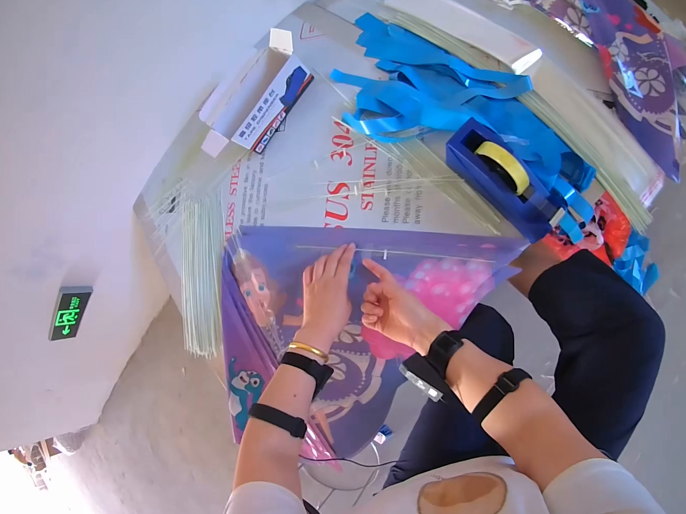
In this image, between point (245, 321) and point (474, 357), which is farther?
point (245, 321)

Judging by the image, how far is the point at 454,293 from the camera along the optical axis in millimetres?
500

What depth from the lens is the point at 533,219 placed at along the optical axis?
40.4 cm

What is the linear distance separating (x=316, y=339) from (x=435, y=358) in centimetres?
17.8

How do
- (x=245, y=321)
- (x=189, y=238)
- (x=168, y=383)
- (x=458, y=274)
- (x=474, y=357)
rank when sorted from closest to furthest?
(x=474, y=357), (x=458, y=274), (x=245, y=321), (x=189, y=238), (x=168, y=383)

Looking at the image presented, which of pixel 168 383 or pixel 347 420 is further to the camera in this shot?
pixel 168 383

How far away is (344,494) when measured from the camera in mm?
1042

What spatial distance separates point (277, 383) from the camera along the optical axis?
405 mm

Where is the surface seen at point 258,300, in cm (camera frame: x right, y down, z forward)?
(-17.0, 8.6, 61.7)

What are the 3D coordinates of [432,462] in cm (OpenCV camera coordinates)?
(13.5, 31.0, 39.1)

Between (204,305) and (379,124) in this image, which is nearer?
(379,124)

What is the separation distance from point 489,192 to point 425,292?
0.647 ft

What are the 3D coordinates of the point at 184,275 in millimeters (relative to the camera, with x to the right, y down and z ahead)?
(-391, 41, 710)

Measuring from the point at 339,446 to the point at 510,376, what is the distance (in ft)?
1.305

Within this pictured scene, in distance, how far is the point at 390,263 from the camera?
1.743 ft

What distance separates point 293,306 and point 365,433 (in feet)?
0.954

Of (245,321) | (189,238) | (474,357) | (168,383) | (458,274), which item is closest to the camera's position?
(474,357)

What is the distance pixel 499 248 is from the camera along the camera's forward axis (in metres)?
0.474

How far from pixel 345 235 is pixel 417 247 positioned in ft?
0.437

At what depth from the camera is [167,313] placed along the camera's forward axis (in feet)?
4.483

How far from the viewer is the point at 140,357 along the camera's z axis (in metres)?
1.472

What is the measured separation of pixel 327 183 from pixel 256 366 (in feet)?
1.303

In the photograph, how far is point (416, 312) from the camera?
0.440 m
